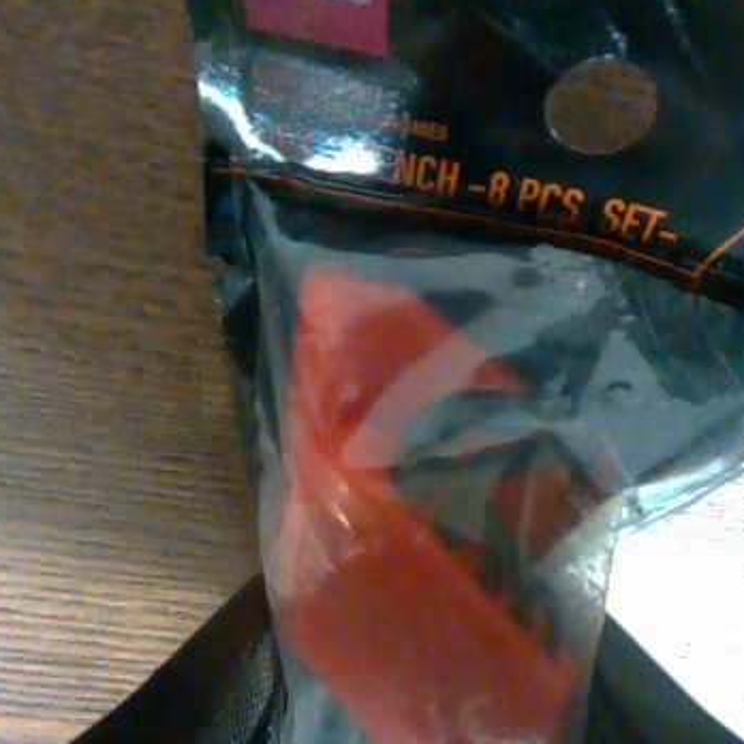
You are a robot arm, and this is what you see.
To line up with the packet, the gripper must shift right.
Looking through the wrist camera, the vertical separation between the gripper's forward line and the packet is 0.05 metres up.
